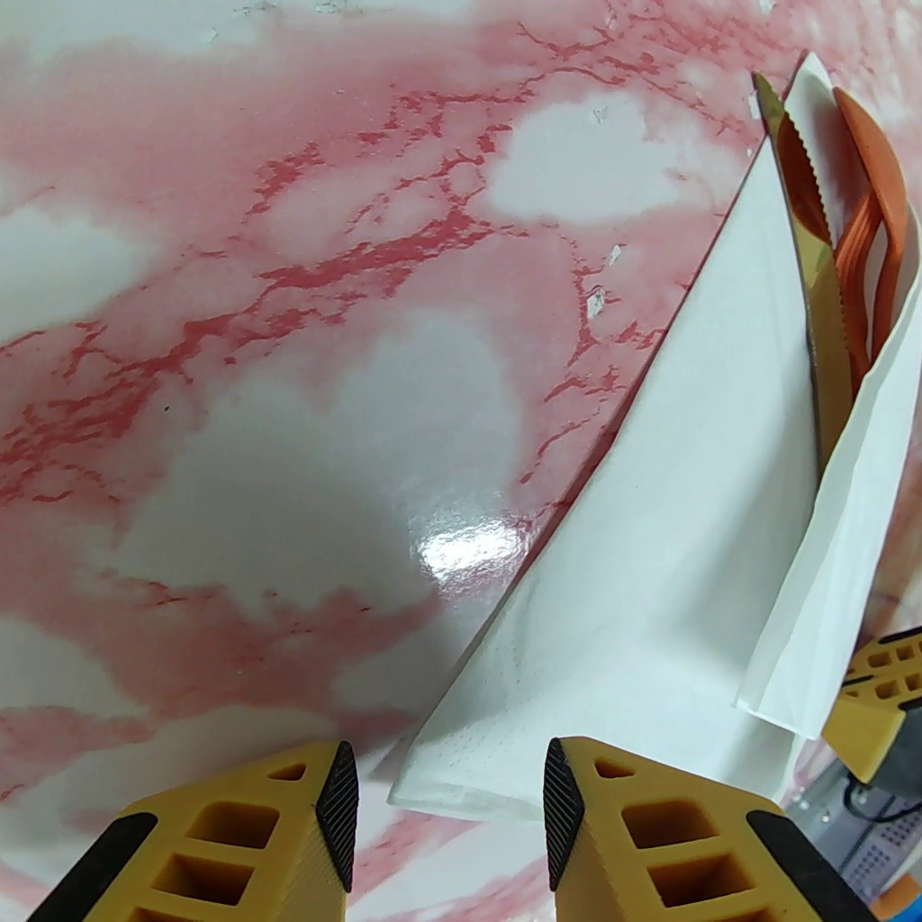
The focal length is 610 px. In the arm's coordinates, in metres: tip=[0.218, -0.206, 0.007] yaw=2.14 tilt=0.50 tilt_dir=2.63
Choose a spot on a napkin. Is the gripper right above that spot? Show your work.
Napkin: pixel (665, 628)
Where the gripper would land: (401, 724)
Error right in the image ≈ 0.064 m
Error up in the image ≈ 0.001 m
Image right, in the arm's axes = (cos(yaw), sin(yaw)) = (cos(2.14), sin(2.14)) = (-0.539, 0.842)
Image up, in the arm's axes = (-sin(yaw), cos(yaw)) = (-0.842, -0.539)
Move = error right · image right + error up · image up = 0.064 · (-0.539, 0.842) + 0.001 · (-0.842, -0.539) = (-0.035, 0.053) m
Goal = tip + move = (0.218, -0.206) + (-0.035, 0.053) = (0.183, -0.153) m
Distance to move = √((-0.035)² + 0.053²) = 0.064 m
Lined up (within 0.02 m)? 0.064 ≥ 0.02, so no
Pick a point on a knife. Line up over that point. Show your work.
Knife: pixel (798, 177)
Where the gripper would land: (401, 724)
Error right in the image ≈ 0.097 m
Error up in the image ≈ 0.105 m
Image right, in the arm's axes = (cos(yaw), sin(yaw)) = (cos(2.14), sin(2.14)) = (-0.539, 0.842)
Image up, in the arm's axes = (-sin(yaw), cos(yaw)) = (-0.842, -0.539)
Move = error right · image right + error up · image up = 0.097 · (-0.539, 0.842) + 0.105 · (-0.842, -0.539) = (-0.141, 0.025) m
Goal = tip + move = (0.218, -0.206) + (-0.141, 0.025) = (0.077, -0.181) m
Distance to move = √((-0.141)² + 0.025²) = 0.143 m
Lined up already (within 0.02 m)? 0.143 ≥ 0.02, so no
